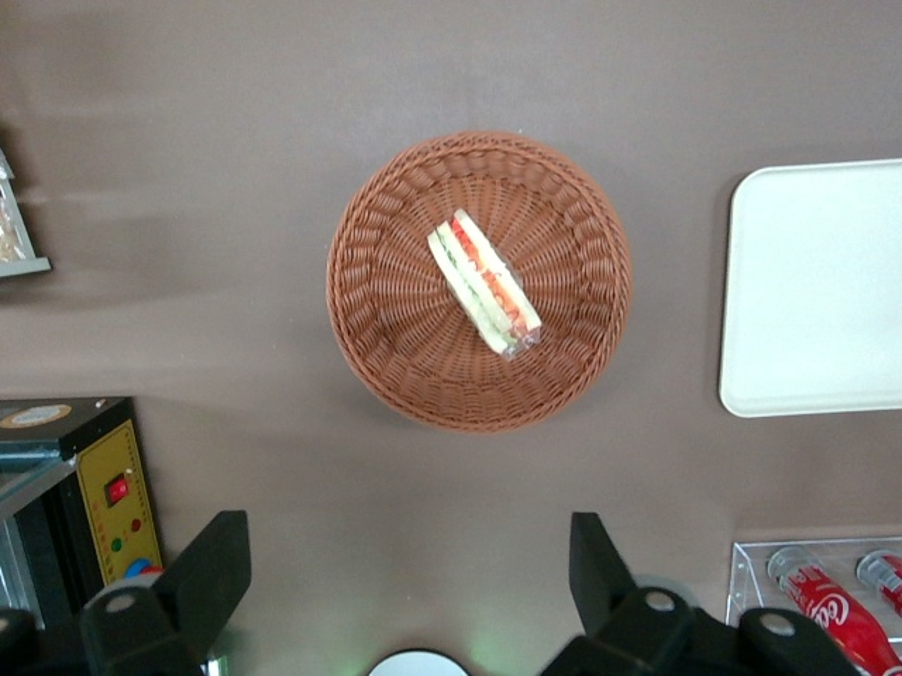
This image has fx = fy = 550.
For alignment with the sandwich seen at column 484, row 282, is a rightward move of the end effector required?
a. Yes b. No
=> a. Yes
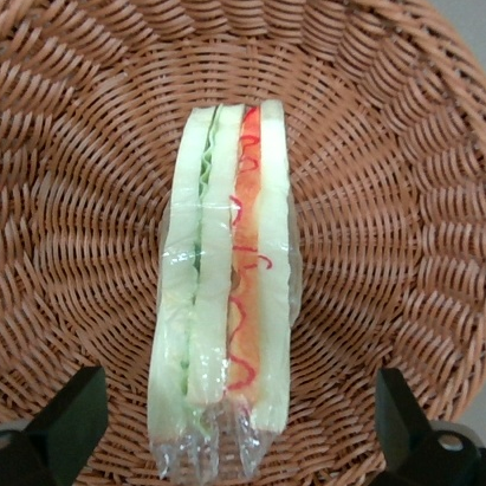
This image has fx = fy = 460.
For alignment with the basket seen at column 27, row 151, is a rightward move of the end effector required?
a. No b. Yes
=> a. No
